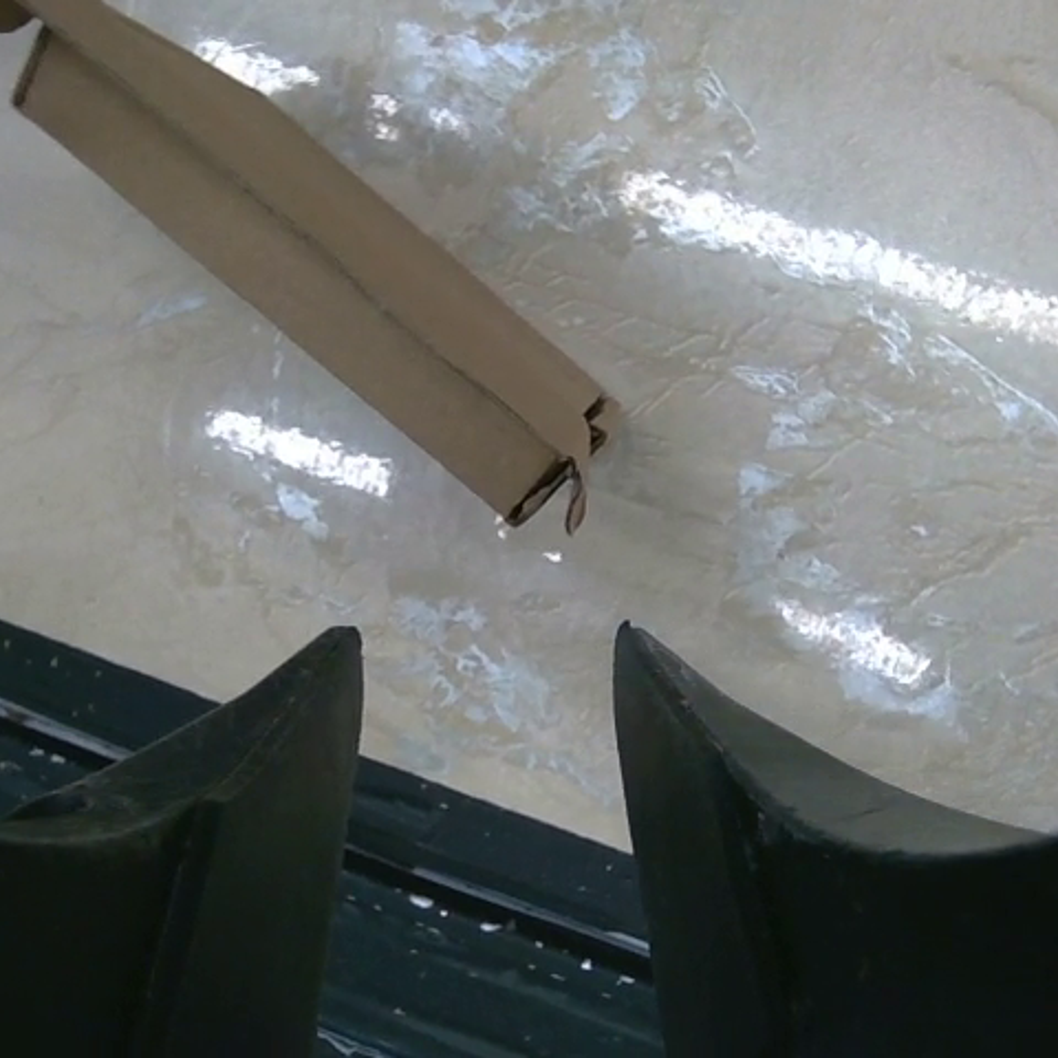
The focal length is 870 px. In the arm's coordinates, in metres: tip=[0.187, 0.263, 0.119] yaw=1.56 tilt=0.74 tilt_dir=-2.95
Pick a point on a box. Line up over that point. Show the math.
Box: pixel (208, 159)
Spot straight below the gripper: (558, 545)
Error right in the image ≈ -0.055 m
Error up in the image ≈ 0.086 m
Image right, in the arm's axes = (cos(yaw), sin(yaw)) = (cos(1.56), sin(1.56)) = (0.011, 1.000)
Image up, in the arm's axes = (-sin(yaw), cos(yaw)) = (-1.000, 0.011)
Move = error right × image right + error up × image up = -0.055 × (0.011, 1.000) + 0.086 × (-1.000, 0.011) = (-0.087, -0.054) m
Target = tip + move = (0.187, 0.263) + (-0.087, -0.054) = (0.100, 0.209) m
Distance to move = √((-0.087)² + (-0.054)²) = 0.102 m
Already lined up (within 0.02 m)? 0.102 ≥ 0.02, so no
